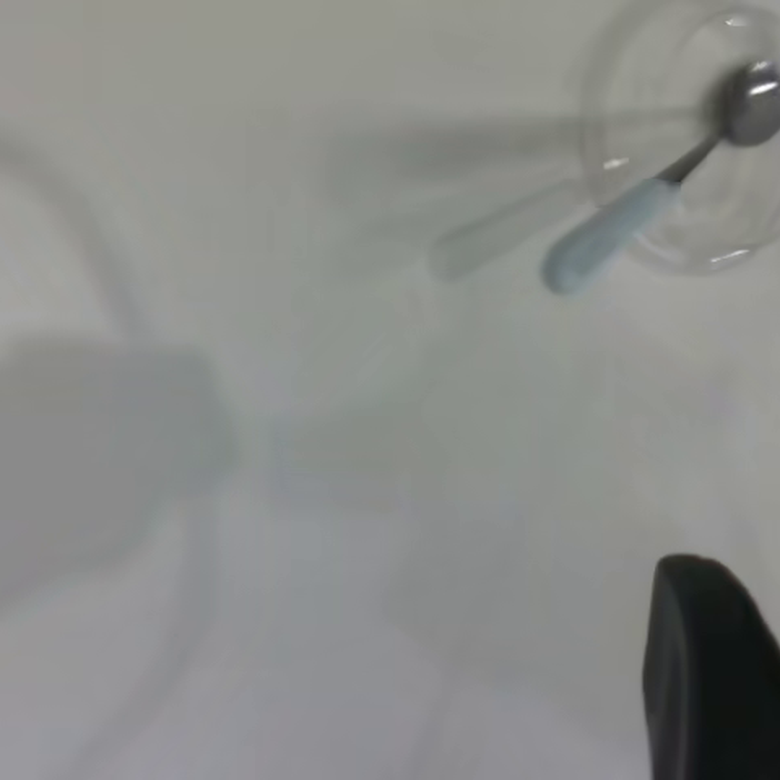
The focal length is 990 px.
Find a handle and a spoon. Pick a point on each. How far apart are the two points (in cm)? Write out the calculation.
Handle: at (574, 260), depth ~ 31.1 cm
Spoon: at (754, 104), depth ~ 33.9 cm
Gap across the image ~ 8.6 cm
Depth gap = 33.9 - 31.1 = 2.8 cm
Straight-line distance = sqrt(gap across the image**2 + depth gap**2) = sqrt(8.6**2 + 2.8**2) = 9.0 cm
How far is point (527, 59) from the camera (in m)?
0.30
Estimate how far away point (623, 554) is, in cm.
34.1
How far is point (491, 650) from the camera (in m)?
0.32
